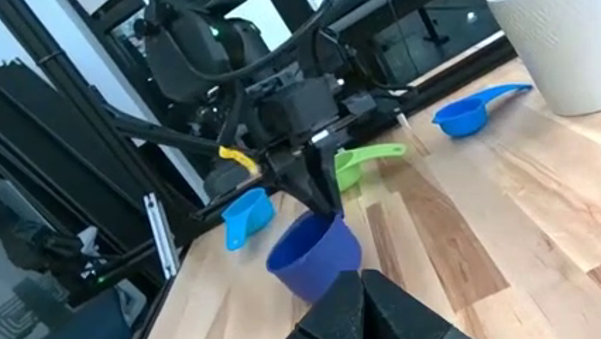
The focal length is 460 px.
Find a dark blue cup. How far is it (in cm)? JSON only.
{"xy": [316, 252], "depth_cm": 40.0}
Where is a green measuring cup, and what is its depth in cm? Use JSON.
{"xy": [347, 158], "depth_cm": 63.3}
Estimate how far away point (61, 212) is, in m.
2.743
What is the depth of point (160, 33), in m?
0.356
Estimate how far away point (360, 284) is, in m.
0.095
